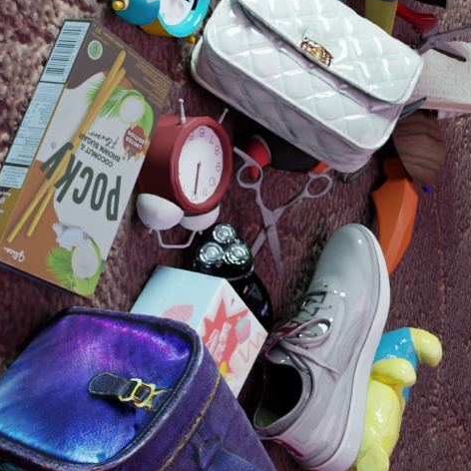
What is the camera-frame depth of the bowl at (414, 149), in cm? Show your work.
Edges: (419, 109), (419, 186)
Physical span across the line of sight ≈ 9.5 cm
Span in the image = 186 - 109 = 77 px
Focal length ≈ 920 px
Depth = focal length · physical span / span in the image = 920 · 9.5 / 77 = 113.5 cm
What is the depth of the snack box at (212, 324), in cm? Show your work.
Edges: (151, 275), (255, 359)
Physical span across the line of sight ≈ 11.5 cm
Span in the image = √((255 - 151)² + (359 - 275)²) = 134 px
Depth = focal length · physical span / span in the image = 920 · 11.5 / 134 = 79.0 cm
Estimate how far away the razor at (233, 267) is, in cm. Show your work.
Edges: (190, 247), (273, 313)
Physical span across the line of sight ≈ 9.8 cm
Span in the image = √((273 - 190)² + (313 - 247)²) = 106 px
Depth = focal length · physical span / span in the image = 920 · 9.8 / 106 = 85.1 cm
